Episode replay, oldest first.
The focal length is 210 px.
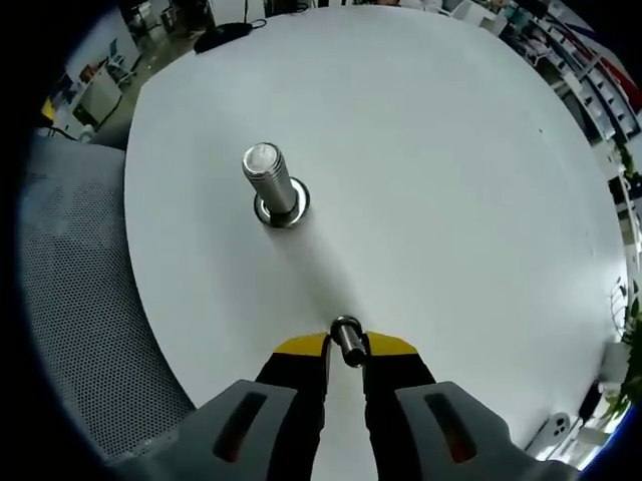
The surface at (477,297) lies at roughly 5.6 in from the camera.
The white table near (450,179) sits 6.3 in from the camera.
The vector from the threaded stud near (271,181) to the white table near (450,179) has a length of 5.9 in.
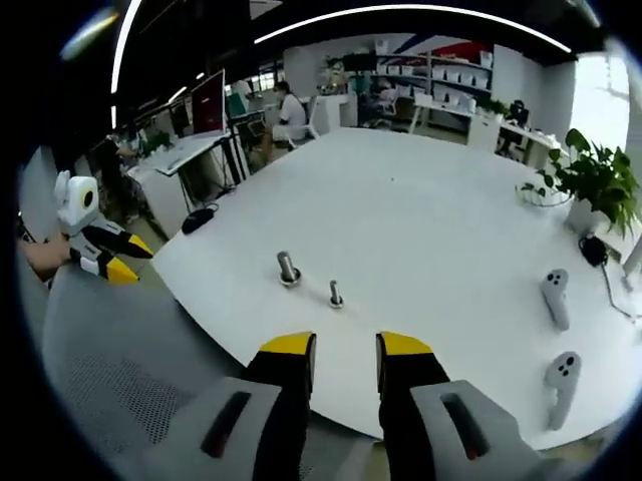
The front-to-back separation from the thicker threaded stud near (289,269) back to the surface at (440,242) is 2.8 in.
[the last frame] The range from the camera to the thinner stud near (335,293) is 12.0 in.
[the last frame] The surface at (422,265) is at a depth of 14.2 in.
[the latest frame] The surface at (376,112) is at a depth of 153.5 in.
